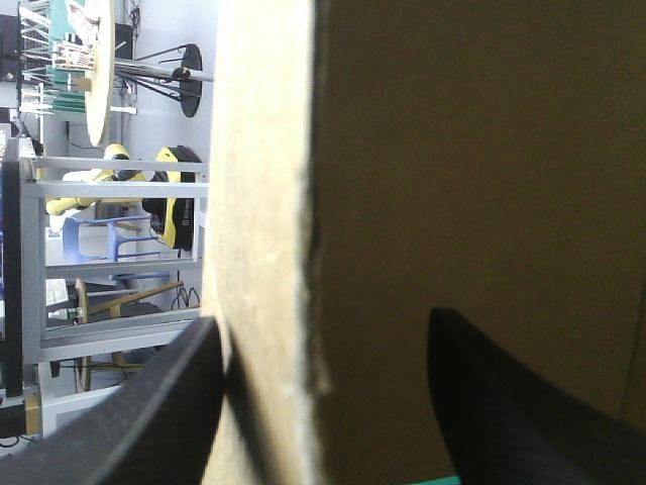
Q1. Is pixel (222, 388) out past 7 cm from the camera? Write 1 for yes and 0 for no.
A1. 1

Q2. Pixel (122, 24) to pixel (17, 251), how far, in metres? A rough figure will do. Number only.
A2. 3.83

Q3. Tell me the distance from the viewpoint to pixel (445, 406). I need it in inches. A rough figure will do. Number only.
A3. 4

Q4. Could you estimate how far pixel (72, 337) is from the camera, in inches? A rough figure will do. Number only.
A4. 79

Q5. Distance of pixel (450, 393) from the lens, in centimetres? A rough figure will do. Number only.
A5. 10

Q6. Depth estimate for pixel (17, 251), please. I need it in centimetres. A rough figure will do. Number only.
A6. 174

